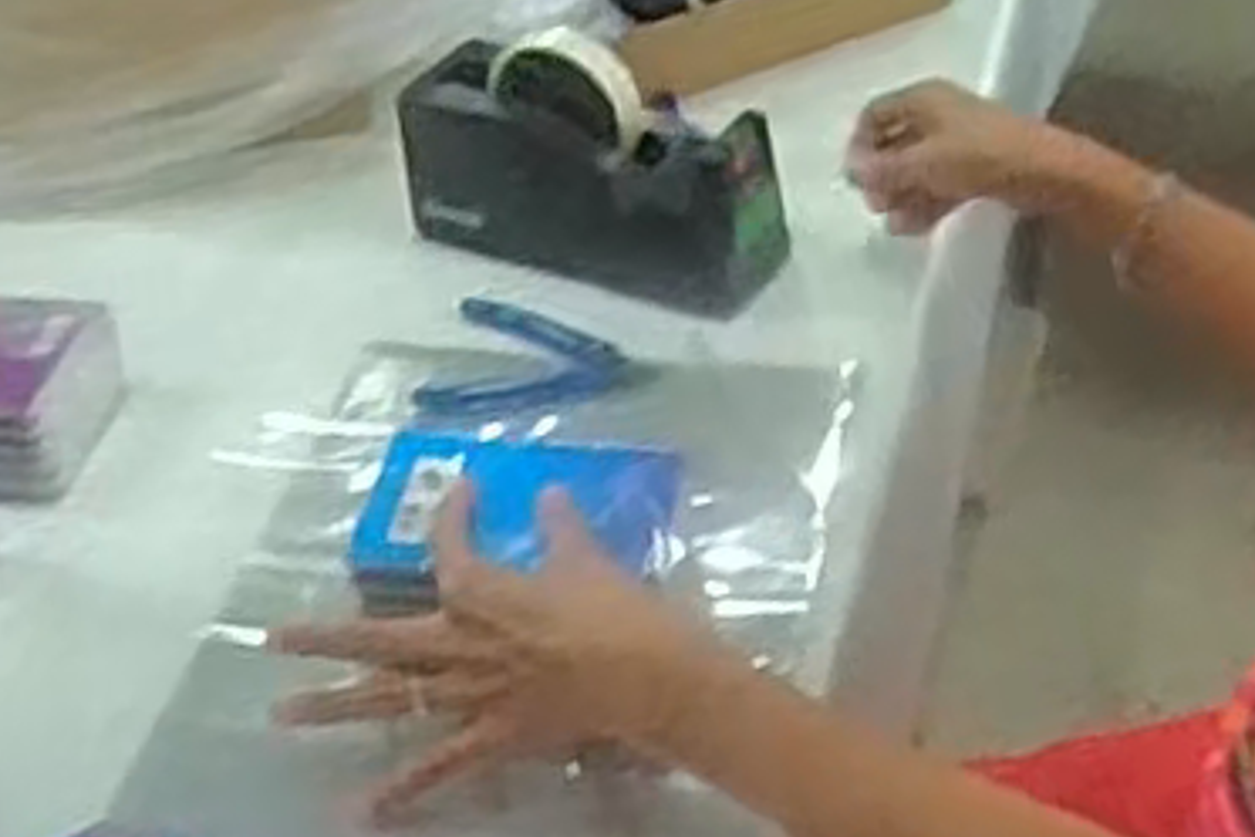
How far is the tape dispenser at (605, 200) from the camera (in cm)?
106.1
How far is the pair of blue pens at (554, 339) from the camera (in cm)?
101.8
